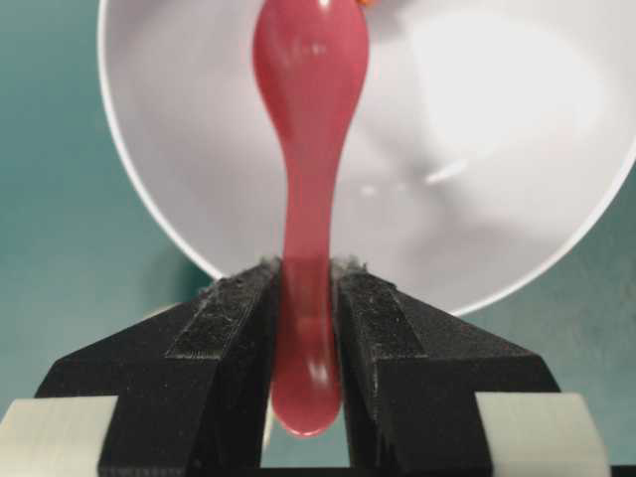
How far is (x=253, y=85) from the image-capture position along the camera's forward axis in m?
0.235

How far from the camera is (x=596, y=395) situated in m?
0.274

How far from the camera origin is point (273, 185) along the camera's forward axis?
9.20 inches

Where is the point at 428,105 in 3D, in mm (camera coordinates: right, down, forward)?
(41, -51, 232)

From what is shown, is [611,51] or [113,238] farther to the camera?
[113,238]

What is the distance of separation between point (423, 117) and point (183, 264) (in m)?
0.122

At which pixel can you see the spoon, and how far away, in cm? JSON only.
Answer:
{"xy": [307, 100], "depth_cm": 17.1}

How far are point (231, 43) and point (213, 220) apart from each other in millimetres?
63

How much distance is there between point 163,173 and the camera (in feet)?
0.679

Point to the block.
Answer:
[365, 3]

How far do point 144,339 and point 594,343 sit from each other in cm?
21.8

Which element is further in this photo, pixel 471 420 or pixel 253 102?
pixel 253 102

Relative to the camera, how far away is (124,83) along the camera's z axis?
0.192m

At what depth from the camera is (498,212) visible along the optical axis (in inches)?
8.17

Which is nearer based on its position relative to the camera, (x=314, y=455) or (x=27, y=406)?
(x=27, y=406)

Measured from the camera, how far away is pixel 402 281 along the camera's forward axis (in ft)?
0.696

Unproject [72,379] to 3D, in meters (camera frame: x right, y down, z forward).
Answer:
(-0.033, 0.018, 0.089)

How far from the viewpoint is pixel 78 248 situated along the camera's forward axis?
290 millimetres

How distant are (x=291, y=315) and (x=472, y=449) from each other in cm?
8.8
